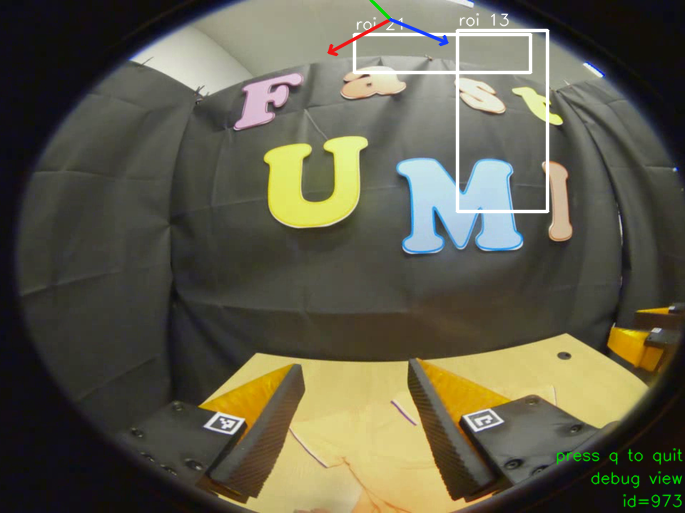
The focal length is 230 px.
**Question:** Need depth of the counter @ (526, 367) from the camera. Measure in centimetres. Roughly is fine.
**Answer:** 44 cm

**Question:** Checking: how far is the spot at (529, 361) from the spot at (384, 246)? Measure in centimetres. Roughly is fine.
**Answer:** 65 cm

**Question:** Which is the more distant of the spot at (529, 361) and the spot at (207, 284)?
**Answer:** the spot at (207, 284)

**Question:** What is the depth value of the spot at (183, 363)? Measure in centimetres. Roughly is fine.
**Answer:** 77 cm

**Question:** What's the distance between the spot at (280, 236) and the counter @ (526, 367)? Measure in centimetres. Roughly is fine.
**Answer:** 94 cm

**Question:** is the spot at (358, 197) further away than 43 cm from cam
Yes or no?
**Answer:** yes

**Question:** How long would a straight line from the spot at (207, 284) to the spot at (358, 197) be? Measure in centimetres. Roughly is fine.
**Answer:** 68 cm

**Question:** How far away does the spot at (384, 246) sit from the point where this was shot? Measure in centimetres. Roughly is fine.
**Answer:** 68 cm

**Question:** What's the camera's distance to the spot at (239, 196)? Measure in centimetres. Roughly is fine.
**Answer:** 80 cm

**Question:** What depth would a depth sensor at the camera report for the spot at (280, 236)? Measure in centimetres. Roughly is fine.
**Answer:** 74 cm

